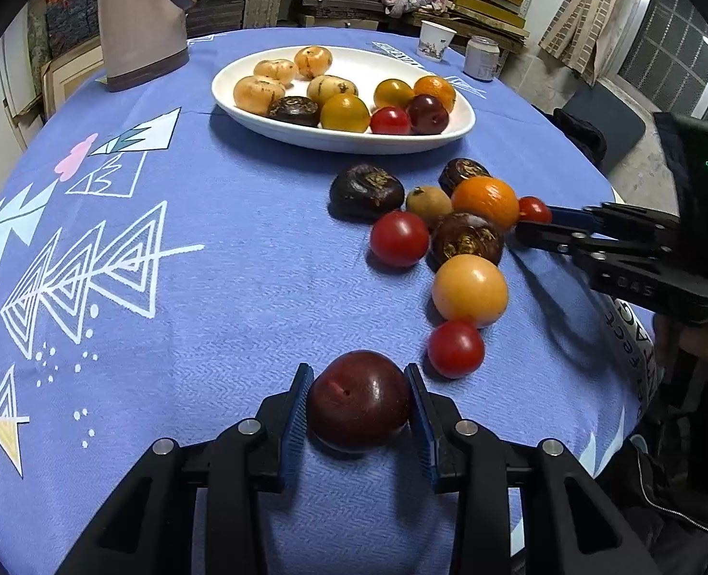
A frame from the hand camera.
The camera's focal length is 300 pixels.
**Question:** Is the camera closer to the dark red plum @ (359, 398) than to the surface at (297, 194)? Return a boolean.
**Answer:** true

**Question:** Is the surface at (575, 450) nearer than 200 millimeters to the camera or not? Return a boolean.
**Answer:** true

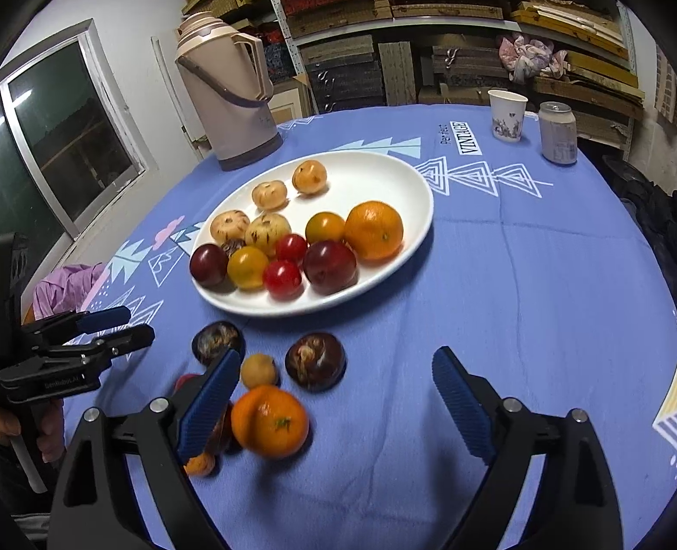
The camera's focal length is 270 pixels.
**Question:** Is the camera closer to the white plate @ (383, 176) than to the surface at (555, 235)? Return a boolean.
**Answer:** false

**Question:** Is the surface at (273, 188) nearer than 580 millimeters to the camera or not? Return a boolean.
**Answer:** true

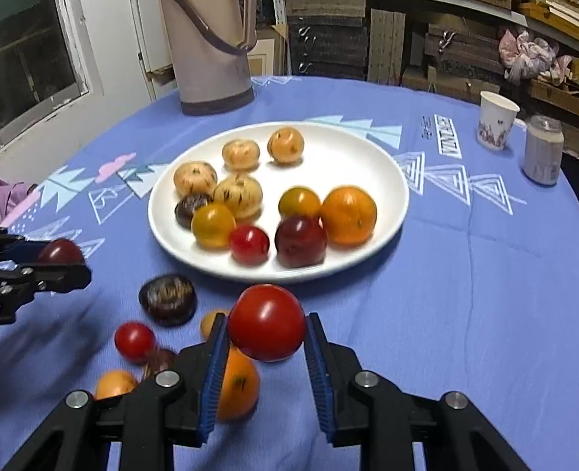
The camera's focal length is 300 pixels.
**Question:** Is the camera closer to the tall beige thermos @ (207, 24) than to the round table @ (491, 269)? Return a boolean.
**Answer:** false

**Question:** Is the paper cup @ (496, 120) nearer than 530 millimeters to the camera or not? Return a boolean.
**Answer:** true

